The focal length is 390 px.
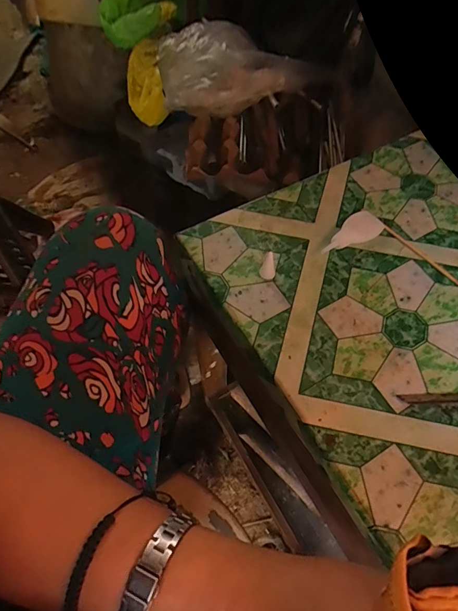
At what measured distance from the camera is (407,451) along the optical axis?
0.294m

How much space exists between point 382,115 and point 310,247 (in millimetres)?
431

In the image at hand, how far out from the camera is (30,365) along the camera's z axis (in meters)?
0.337

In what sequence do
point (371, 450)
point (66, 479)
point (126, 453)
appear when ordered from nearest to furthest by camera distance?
point (66, 479)
point (371, 450)
point (126, 453)

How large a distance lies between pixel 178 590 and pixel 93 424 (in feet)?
0.634

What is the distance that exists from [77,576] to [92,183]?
991mm

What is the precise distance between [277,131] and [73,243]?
1.285 feet

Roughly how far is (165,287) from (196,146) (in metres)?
0.299

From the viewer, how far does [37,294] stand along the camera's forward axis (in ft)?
1.156

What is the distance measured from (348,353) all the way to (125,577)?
0.759 ft

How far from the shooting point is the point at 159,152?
3.503ft

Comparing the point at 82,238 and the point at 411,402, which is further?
the point at 82,238

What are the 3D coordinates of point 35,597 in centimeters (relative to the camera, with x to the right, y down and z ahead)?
(-9.8, 14.8, 19.6)

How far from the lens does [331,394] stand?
31.4 centimetres

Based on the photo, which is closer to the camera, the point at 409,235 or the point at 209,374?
the point at 409,235

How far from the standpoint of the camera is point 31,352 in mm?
338

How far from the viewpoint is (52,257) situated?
0.368 meters

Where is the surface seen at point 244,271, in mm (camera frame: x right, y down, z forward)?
(15, -32, 370)

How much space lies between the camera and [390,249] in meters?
0.387

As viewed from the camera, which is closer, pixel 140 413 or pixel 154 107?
pixel 140 413

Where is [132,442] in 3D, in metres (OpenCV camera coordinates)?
(-0.091, 0.130, 0.368)

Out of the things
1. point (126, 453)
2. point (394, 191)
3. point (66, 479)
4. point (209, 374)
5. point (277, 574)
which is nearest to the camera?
point (277, 574)

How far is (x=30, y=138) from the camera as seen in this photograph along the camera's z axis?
3.921 feet
